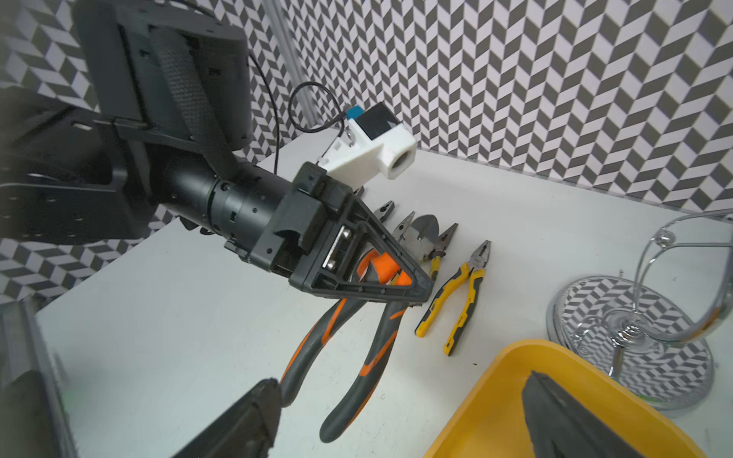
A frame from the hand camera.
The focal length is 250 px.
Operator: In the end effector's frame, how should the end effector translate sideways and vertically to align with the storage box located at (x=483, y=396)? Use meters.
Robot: It's 0.094 meters right and 0.148 meters down in the gripper's frame.
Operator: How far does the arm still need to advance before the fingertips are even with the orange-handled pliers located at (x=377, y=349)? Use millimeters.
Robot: That'd be 54 millimeters.
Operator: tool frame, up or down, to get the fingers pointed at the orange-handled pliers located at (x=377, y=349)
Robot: Move the gripper down.
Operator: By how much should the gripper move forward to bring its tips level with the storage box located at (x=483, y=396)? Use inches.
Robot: I'd say 3.7 inches.
